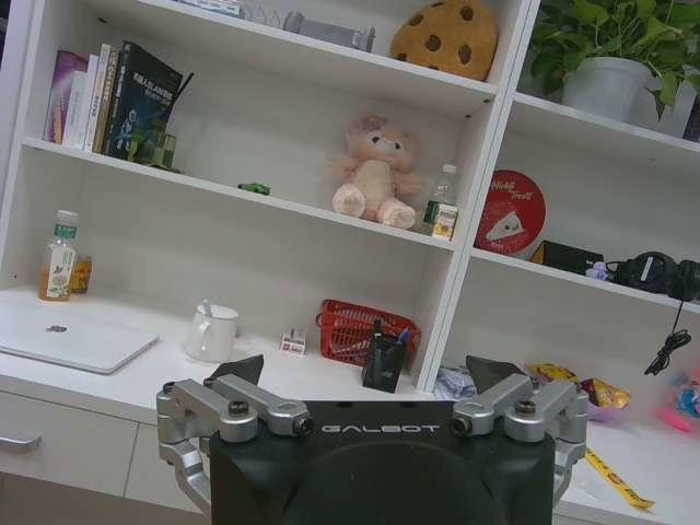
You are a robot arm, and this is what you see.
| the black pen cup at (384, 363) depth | 0.910 m |
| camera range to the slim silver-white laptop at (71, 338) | 0.761 m |
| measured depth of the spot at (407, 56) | 1.034 m |
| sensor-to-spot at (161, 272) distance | 1.180 m |
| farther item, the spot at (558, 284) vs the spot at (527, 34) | the spot at (558, 284) |
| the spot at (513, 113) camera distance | 0.991 m |
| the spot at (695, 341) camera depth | 1.224 m |
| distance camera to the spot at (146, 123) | 1.048 m |
